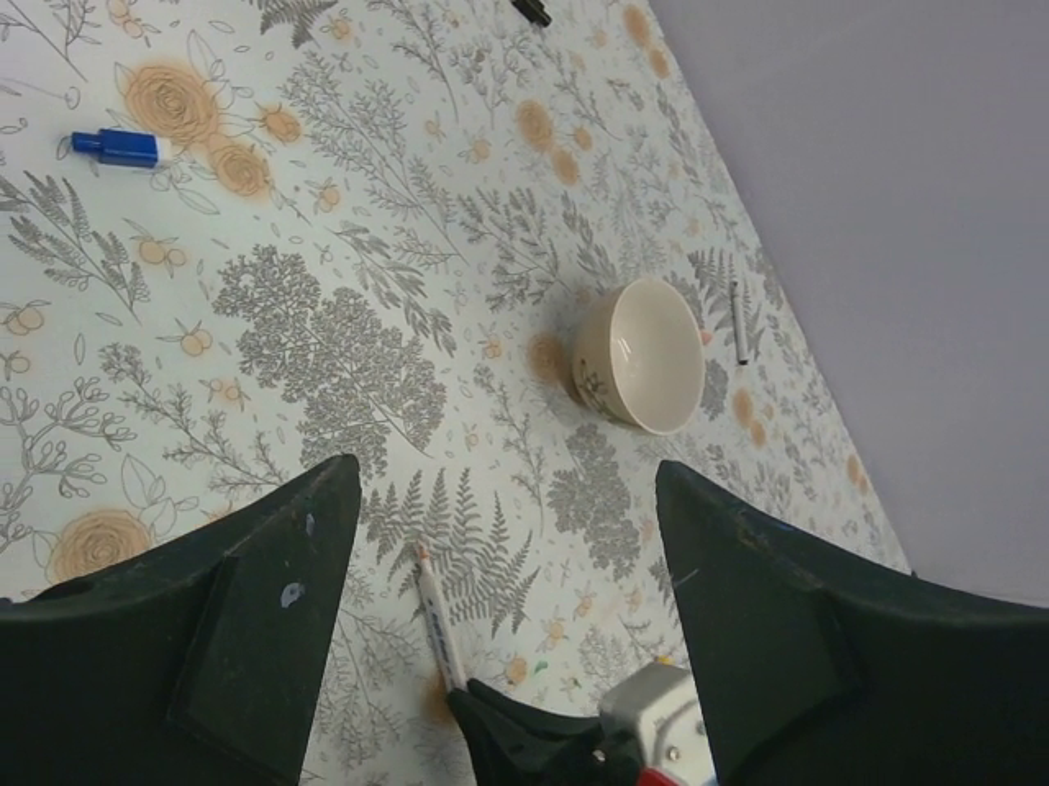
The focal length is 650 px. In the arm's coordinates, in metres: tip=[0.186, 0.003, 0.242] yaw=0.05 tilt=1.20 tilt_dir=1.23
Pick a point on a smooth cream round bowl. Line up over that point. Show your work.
Smooth cream round bowl: pixel (640, 369)
Going straight down, the gripper lands at: (184, 486)
Error right in the image: about 0.321 m
Error up in the image: about 0.098 m
Image right, in the arm's axes = (cos(yaw), sin(yaw)) = (cos(0.05), sin(0.05)) = (0.999, 0.050)
Image up, in the arm's axes = (-sin(yaw), cos(yaw)) = (-0.050, 0.999)
Move = error right * image right + error up * image up = 0.321 * (0.999, 0.050) + 0.098 * (-0.050, 0.999) = (0.316, 0.114) m
New position = tip + move = (0.186, 0.003) + (0.316, 0.114) = (0.502, 0.117) m
Length of the move = sqrt(0.316^2 + 0.114^2) = 0.336 m
Already lined up (within 0.02 m)? 0.336 >= 0.02, so no
